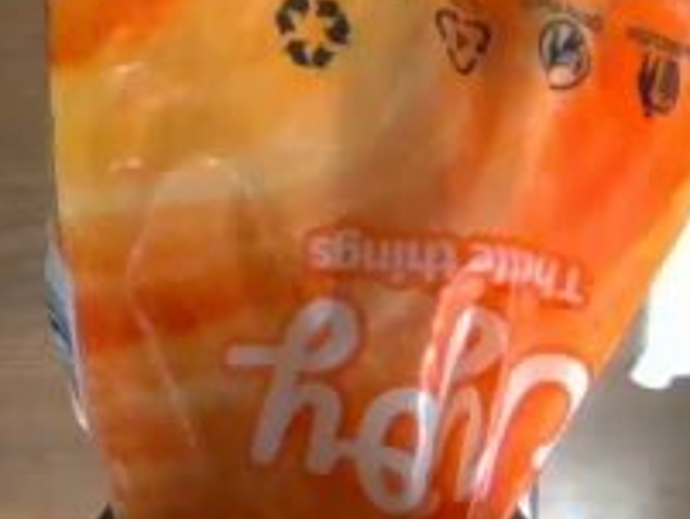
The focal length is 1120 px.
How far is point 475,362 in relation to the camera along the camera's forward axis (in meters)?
0.076

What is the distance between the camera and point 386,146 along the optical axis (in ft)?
0.242

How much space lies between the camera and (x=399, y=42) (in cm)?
7.3

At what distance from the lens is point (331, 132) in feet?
0.241

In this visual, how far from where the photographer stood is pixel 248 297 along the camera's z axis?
0.074 m

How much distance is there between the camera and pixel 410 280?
7.4 cm

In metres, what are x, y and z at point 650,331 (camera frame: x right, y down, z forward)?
(0.085, 0.019, 0.318)

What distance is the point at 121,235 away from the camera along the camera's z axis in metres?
0.075

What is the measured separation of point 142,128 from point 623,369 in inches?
11.65

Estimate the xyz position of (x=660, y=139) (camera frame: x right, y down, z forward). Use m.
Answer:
(0.022, -0.008, 0.077)

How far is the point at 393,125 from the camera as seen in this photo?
74mm

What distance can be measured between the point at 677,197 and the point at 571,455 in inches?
11.16

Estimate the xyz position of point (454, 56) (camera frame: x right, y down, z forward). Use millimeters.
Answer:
(7, -14, 74)

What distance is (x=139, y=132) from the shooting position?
0.074 meters
